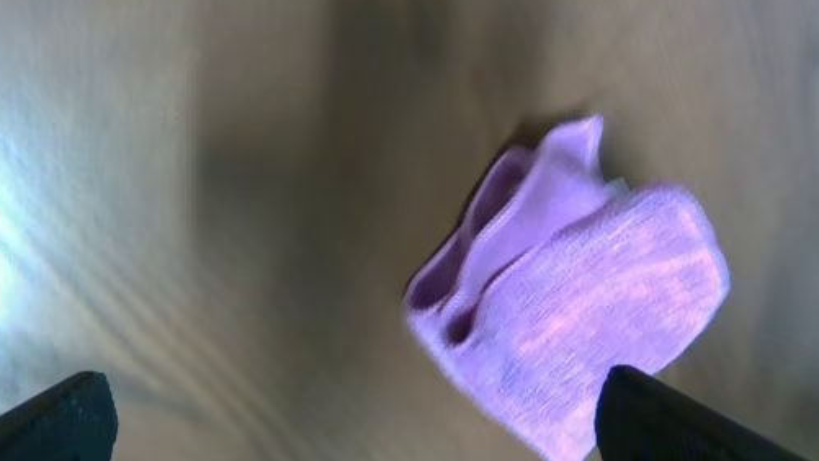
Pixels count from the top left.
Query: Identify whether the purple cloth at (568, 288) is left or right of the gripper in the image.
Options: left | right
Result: right
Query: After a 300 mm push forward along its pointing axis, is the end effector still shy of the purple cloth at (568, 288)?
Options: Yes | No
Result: No
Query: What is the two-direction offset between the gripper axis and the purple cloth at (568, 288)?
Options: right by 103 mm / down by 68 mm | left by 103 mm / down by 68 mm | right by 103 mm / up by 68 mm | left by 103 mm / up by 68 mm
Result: right by 103 mm / down by 68 mm
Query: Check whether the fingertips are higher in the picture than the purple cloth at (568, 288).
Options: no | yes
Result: no
